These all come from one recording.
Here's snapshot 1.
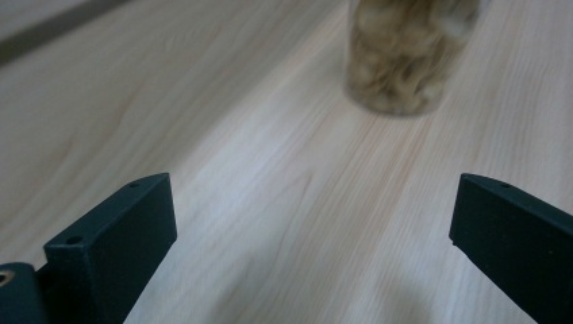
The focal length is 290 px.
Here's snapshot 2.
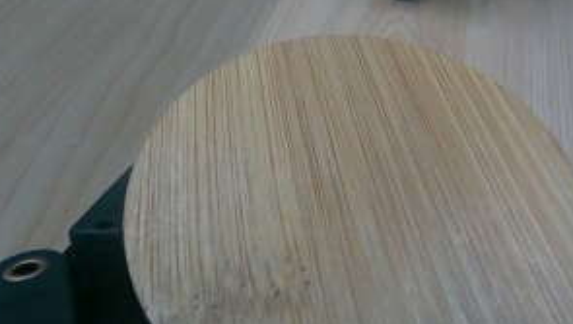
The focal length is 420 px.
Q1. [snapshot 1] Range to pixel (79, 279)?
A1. 57 millimeters

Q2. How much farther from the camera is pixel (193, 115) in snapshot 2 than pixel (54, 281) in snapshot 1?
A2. 24 millimeters

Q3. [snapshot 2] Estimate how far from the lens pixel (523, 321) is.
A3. 59 millimeters

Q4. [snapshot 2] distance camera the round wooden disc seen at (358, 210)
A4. 69 millimeters

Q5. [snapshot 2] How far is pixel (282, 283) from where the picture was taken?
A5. 62 millimeters

